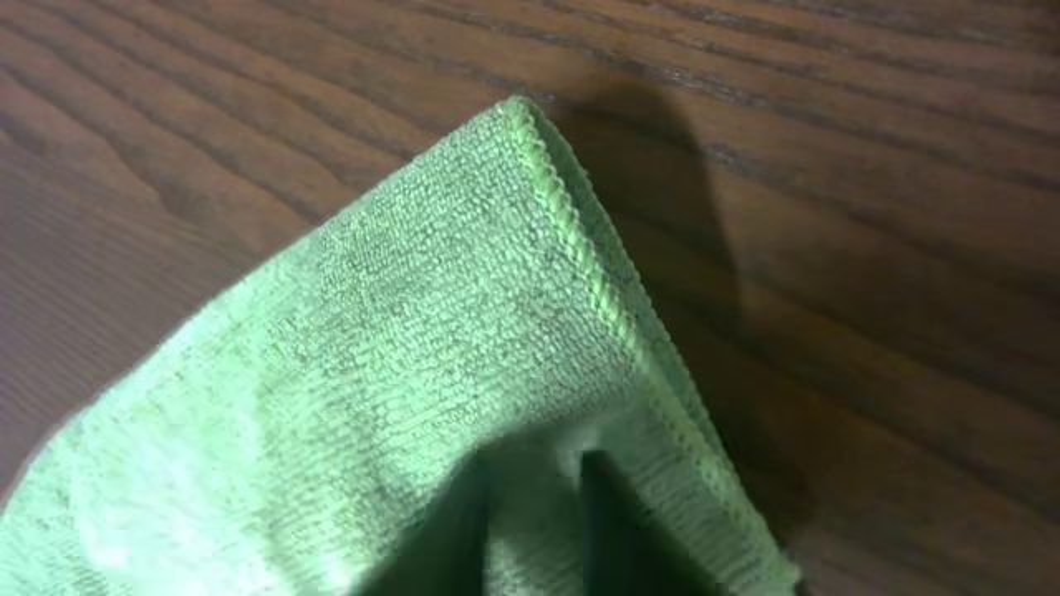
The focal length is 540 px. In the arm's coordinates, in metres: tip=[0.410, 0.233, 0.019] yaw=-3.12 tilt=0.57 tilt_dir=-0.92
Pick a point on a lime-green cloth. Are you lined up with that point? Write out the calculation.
Lime-green cloth: at (443, 331)
Spot straight below the gripper: (540, 478)
Gap right in the image ≈ -0.018 m
Gap up in the image ≈ 0.027 m
Image right, in the arm's axes = (cos(yaw), sin(yaw)) = (cos(-3.12), sin(-3.12)) = (-1.000, -0.022)
Image up, in the arm's axes = (-sin(yaw), cos(yaw)) = (0.022, -1.000)
Move = gap right * image right + gap up * image up = -0.018 * (-1.000, -0.022) + 0.027 * (0.022, -1.000) = (0.019, -0.027) m
New position = tip + move = (0.410, 0.233) + (0.019, -0.027) = (0.429, 0.206) m
Length of the move = sqrt(0.019^2 + (-0.027)^2) = 0.033 m
Lined up (within 0.02 m)? 0.033 >= 0.02, so no
